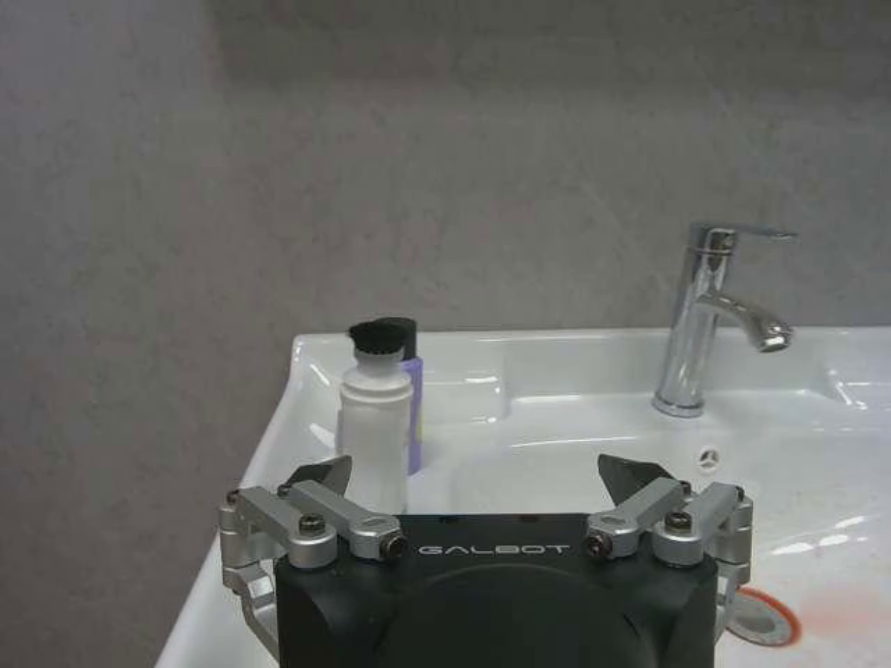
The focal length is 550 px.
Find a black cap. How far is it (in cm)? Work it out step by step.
Position in the image: (376, 337)
Endpoints: (351, 338), (405, 338)
Apparent span = 405 - 351 = 54 px
Real span ≈ 2.9 cm
Depth = focal length × real span / apparent span = 550 × 2.9 / 54 = 29.5 cm
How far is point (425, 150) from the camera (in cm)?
53.3
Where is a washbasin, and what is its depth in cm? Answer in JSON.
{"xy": [524, 407], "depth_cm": 56.5}
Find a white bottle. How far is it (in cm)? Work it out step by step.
Position in the image: (376, 388)
Endpoints: (339, 415), (409, 419)
Apparent span = √((409 - 339)² + (419 - 415)²) = 70 px
Real span ≈ 3.8 cm
Depth = focal length × real span / apparent span = 550 × 3.8 / 70 = 29.9 cm
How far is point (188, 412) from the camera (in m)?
0.58
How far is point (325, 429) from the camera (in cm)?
48.8
